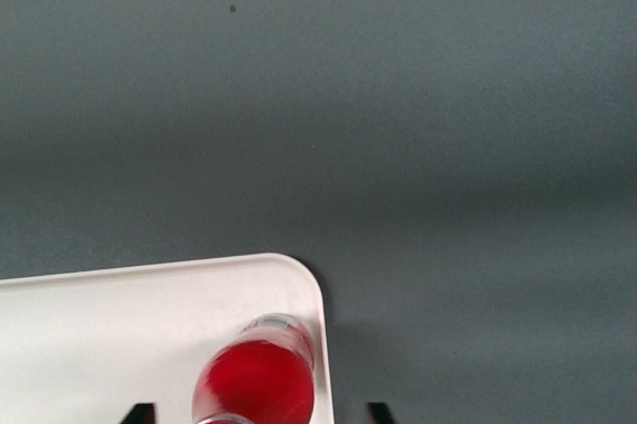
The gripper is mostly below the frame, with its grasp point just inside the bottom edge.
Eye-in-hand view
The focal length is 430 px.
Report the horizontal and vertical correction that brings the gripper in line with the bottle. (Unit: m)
left: 0.001 m; up: 0.008 m
